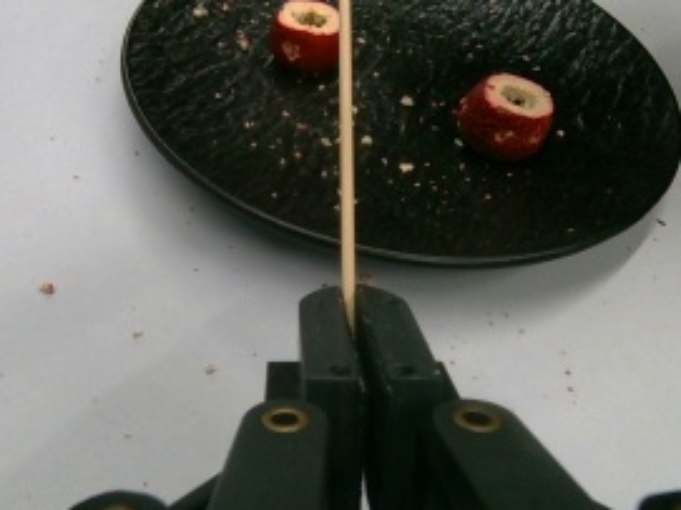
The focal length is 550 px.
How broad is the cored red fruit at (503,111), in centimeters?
3.1
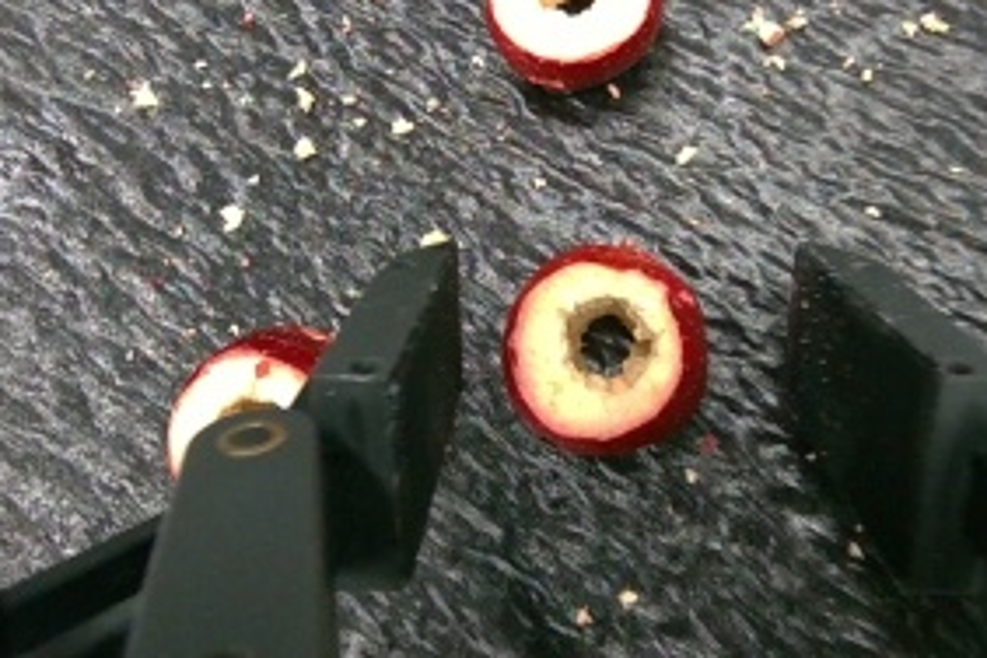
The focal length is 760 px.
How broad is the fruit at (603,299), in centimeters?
2.9
